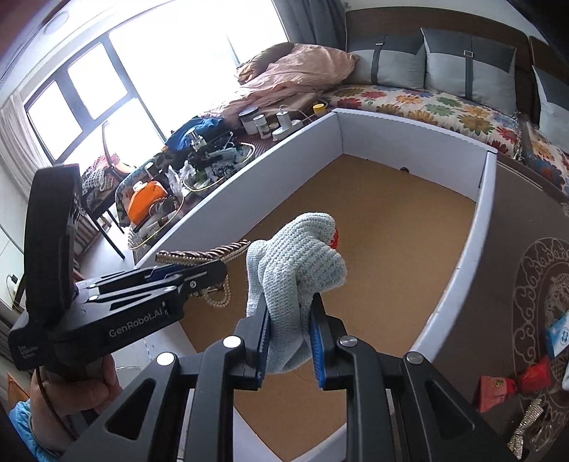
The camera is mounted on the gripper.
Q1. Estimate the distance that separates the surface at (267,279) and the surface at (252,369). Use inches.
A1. ~1.8 in

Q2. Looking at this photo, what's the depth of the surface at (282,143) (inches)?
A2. Maybe 13.1 in.

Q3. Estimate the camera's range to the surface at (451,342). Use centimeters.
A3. It's about 17.4 cm away.

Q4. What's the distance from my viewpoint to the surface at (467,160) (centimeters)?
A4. The depth is 23.0 cm.

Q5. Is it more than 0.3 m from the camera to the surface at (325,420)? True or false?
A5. false

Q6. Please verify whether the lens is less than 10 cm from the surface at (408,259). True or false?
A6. false

